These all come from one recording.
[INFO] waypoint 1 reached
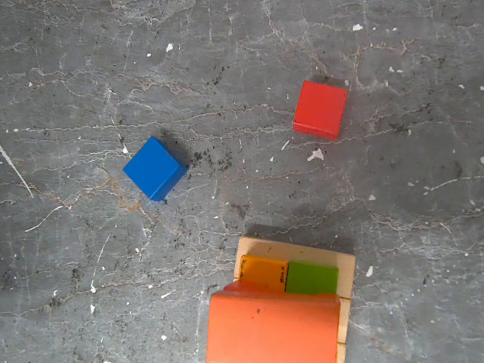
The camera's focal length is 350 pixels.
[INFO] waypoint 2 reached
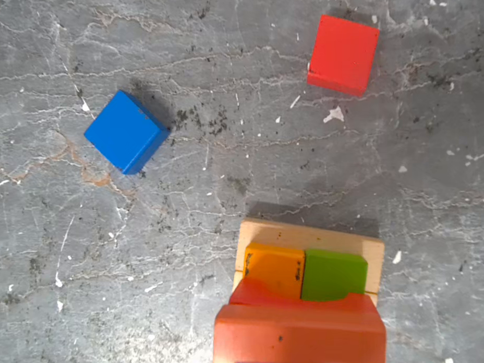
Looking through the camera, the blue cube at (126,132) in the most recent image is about 0.180m away.
